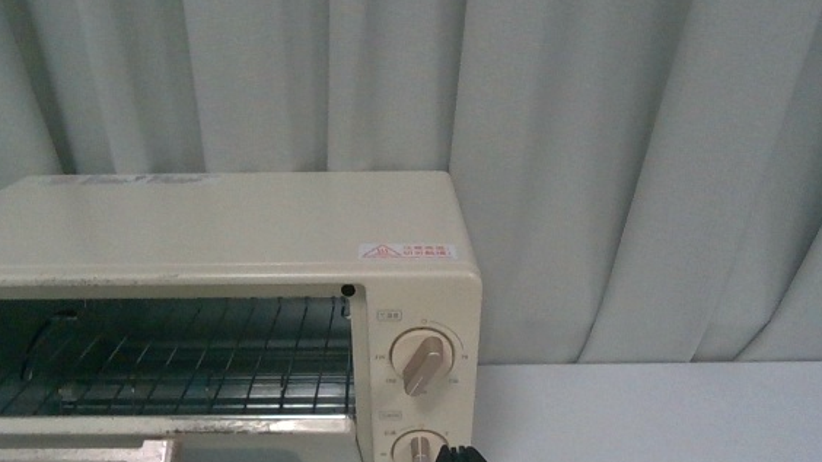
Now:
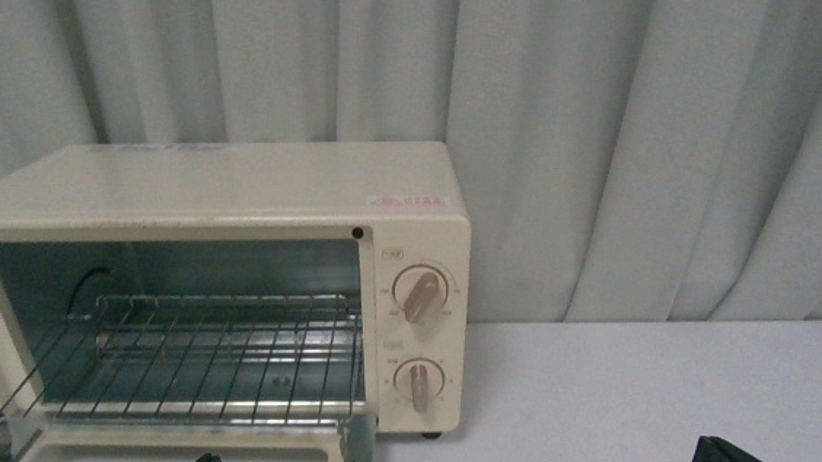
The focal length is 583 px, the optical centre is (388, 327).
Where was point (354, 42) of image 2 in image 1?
[353, 66]
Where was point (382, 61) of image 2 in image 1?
[381, 85]
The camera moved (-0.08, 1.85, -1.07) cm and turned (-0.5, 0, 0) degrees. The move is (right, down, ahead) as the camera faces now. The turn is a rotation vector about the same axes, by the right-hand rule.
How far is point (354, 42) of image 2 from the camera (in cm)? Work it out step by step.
In image 1: (353, 66)
Lens distortion: small
With the camera's turn undone = (353, 66) rotated by (0.5, 0, 0) degrees = (353, 60)
Shift in y = 60 − 42 = 18 px
Pixels from centre = 60 − 327 = -267 px
Depth = (focal length × move down − pixels from centre × move ahead) / shift = (583 × 1.85 − (-267) × (-1.07)) / 18 = (1078.55 − 285.69) / 18 = 792.86 / 18 = 44.0 cm
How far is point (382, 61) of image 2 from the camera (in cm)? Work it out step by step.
In image 1: (381, 85)
Lens distortion: small
With the camera's turn undone = (381, 85) rotated by (0.5, 0, 0) degrees = (381, 79)
Shift in y = 79 − 61 = 18 px
Pixels from centre = 79 − 327 = -248 px
Depth = (focal length × move down − pixels from centre × move ahead) / shift = (583 × 1.85 − (-248) × (-1.07)) / 18 = (1078.55 − 265.36) / 18 = 813.19 / 18 = 45.2 cm
